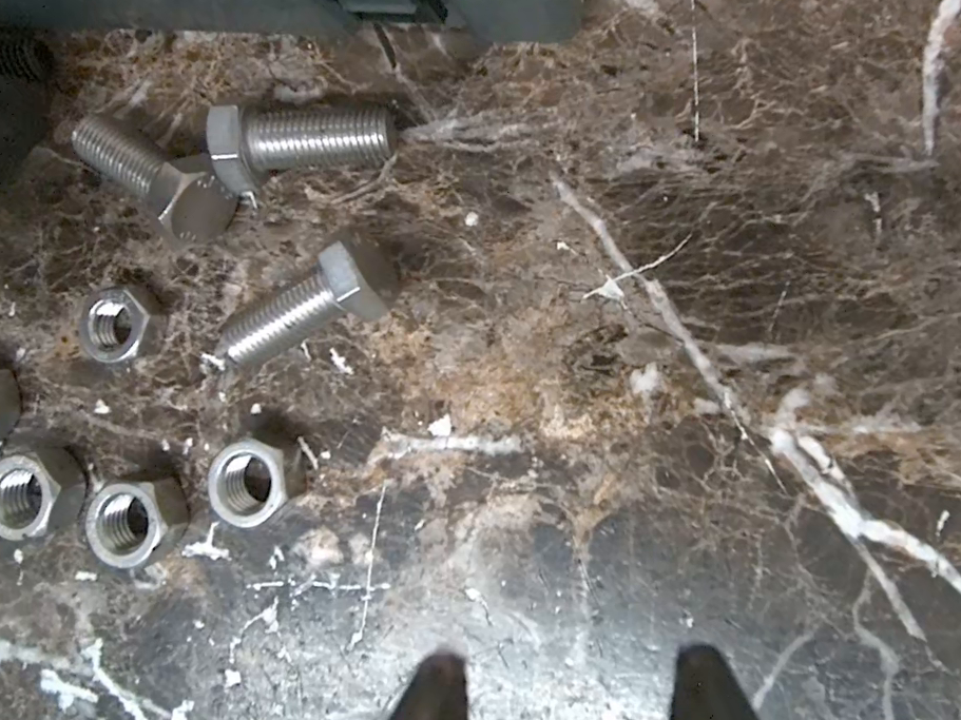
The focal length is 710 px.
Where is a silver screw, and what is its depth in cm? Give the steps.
Position in the image: (351, 287)
Edge pixels: (239, 367), (387, 256)
Span in the image = √((387 - 239)² + (367 - 256)²) = 185 px
Physical span ≈ 5.5 cm
Depth = focal length · physical span / span in the image = 710 · 5.5 / 185 = 21.1 cm
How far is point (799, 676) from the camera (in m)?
0.195
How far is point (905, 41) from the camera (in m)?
0.203
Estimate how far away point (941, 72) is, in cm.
20.2
